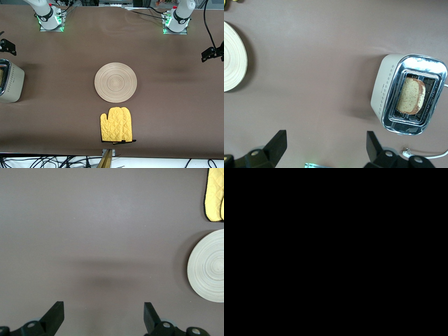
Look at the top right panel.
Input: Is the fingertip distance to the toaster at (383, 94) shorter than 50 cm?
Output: yes
